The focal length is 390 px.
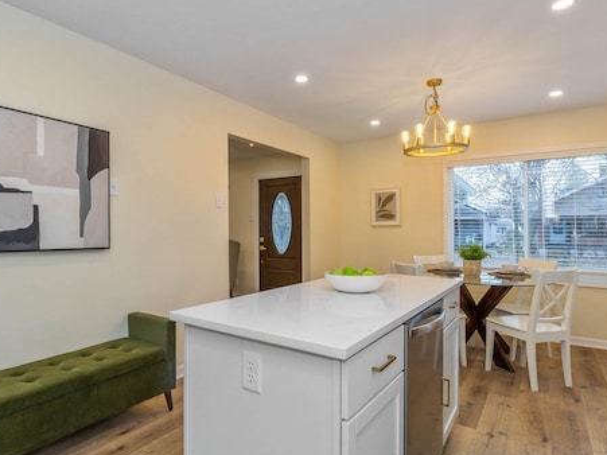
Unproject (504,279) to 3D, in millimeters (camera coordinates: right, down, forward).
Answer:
(1733, 452, 3460)

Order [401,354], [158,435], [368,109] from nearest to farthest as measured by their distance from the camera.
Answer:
[401,354], [158,435], [368,109]

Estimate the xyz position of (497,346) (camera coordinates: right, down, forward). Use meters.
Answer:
(1.77, 1.10, 3.65)

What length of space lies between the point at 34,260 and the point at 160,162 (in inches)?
47.0

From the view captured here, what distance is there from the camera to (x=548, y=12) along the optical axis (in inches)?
93.3

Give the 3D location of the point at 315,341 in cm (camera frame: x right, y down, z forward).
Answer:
(3, 32, 108)

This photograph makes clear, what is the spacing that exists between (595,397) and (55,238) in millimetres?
3888

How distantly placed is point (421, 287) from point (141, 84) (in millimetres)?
2491

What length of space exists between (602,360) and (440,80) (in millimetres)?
3015

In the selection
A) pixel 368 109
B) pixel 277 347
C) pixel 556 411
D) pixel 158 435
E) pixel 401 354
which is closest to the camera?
pixel 277 347

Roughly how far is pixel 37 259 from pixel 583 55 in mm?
4014

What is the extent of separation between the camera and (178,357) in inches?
127

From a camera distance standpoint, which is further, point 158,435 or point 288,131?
point 288,131

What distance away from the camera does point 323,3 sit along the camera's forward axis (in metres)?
2.23

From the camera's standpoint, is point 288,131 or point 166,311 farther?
point 288,131

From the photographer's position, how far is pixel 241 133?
3928mm

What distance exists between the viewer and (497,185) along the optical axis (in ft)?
15.4

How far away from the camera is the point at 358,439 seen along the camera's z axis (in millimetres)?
1137

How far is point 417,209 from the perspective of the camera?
5140mm

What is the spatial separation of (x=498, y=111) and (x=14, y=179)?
443cm

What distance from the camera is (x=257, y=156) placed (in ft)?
19.9

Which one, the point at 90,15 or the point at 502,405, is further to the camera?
the point at 502,405

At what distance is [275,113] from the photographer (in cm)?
428
